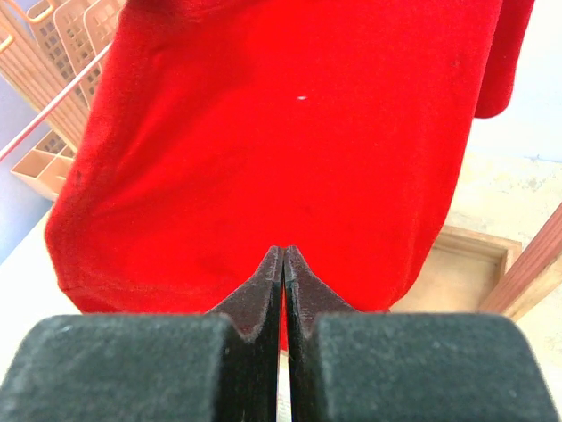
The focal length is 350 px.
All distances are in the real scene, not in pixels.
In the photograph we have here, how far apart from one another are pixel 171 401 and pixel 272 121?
166 mm

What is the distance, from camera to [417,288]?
48.8 centimetres

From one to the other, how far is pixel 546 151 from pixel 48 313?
0.875 meters

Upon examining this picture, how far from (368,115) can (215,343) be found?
0.612 ft

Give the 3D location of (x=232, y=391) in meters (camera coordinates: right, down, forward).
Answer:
(-0.006, 0.022, 0.042)

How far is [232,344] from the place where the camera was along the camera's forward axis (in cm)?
3.8

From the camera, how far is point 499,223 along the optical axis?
52.4cm

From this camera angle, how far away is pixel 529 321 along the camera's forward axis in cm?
43.9

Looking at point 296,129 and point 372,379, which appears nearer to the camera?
point 372,379

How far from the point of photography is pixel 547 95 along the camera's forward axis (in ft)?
1.613

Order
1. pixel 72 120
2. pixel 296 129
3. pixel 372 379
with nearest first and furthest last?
1. pixel 372 379
2. pixel 296 129
3. pixel 72 120

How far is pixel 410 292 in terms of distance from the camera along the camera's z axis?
1.598ft

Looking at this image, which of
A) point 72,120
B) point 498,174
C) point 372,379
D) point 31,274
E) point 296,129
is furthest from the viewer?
point 31,274

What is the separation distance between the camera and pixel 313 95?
0.186m

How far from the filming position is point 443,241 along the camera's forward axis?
0.493m

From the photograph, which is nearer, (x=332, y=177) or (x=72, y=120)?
(x=332, y=177)

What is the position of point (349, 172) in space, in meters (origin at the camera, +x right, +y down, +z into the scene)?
(0.041, -0.023, 0.209)

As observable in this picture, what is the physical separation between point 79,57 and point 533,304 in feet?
2.748

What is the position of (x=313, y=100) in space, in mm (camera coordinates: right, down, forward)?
(17, -59, 187)

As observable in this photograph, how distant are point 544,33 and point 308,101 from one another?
0.438 metres

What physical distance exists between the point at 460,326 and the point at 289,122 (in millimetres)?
165

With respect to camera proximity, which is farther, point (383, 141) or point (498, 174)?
point (498, 174)

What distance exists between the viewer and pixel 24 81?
37.0 centimetres
